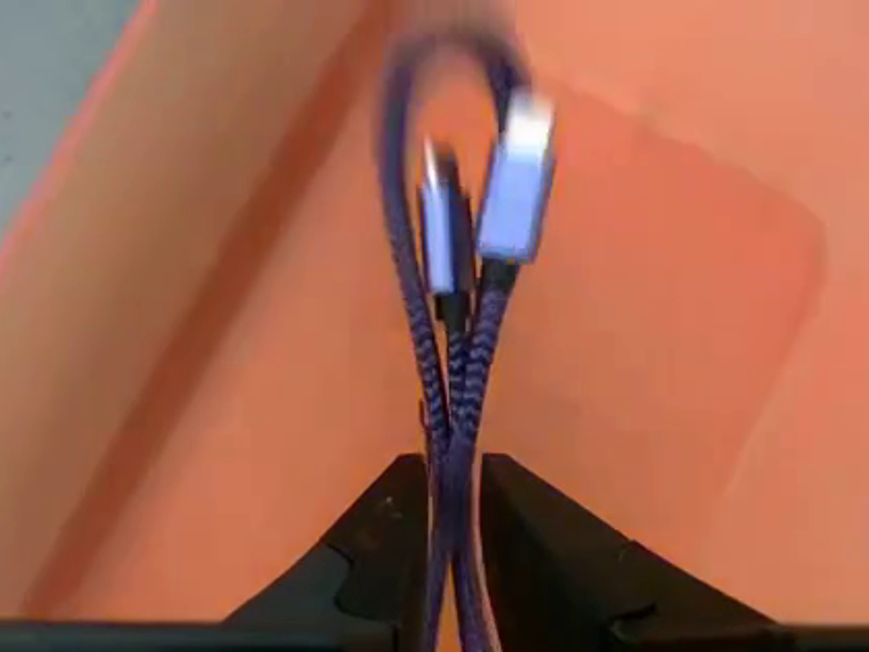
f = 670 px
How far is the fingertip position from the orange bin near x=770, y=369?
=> Approximately 7.5 cm.
